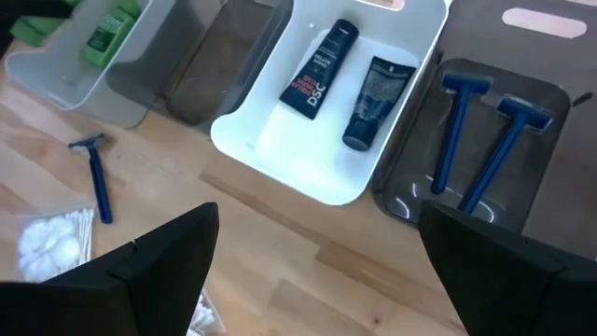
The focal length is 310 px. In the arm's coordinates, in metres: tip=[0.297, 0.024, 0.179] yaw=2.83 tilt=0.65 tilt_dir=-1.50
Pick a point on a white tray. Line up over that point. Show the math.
White tray: at (270, 140)
Spot straight below the gripper: (366, 233)
Offset right in the image ≈ -0.096 m
Offset up in the image ≈ 0.098 m
Image right, in the arm's axes = (cos(yaw), sin(yaw)) = (cos(2.83), sin(2.83)) = (-0.952, 0.307)
Image up, in the arm's axes = (-sin(yaw), cos(yaw)) = (-0.307, -0.952)
Move = offset right × image right + offset up × image up = -0.096 × (-0.952, 0.307) + 0.098 × (-0.307, -0.952) = (0.061, -0.123) m
Goal = tip + move = (0.297, 0.024) + (0.061, -0.123) = (0.358, -0.099) m
Length of the move = √(0.061² + (-0.123)²) = 0.137 m
Lined up to begin with (within 0.02 m)? 0.137 ≥ 0.02, so no
